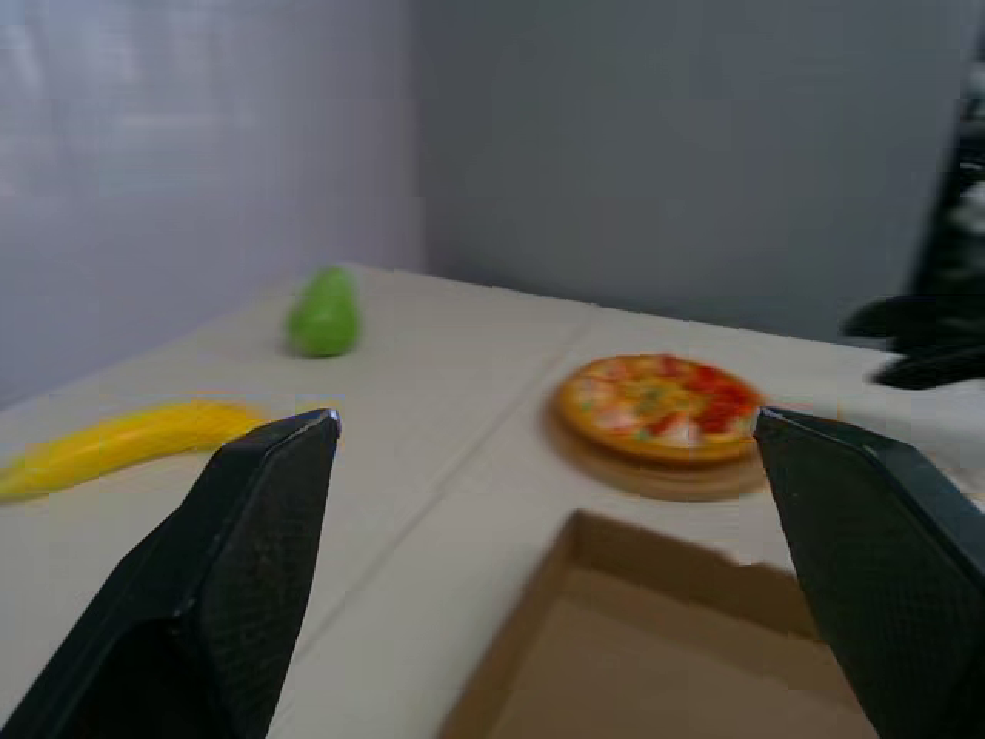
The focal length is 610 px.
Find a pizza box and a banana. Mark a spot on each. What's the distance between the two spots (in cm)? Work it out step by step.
Pizza box: at (637, 631), depth ≈ 31.3 cm
Banana: at (134, 438), depth ≈ 43.5 cm
Offset across the image ≈ 34.4 cm
Depth offset = 43.5 − 31.3 = 12.2 cm
Distance = √(offset across the image² + depth offset²) = √(34.4² + 12.2²) = 36.5 cm
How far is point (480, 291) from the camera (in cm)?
81.9
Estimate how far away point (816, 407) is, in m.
0.540
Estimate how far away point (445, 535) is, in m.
0.387
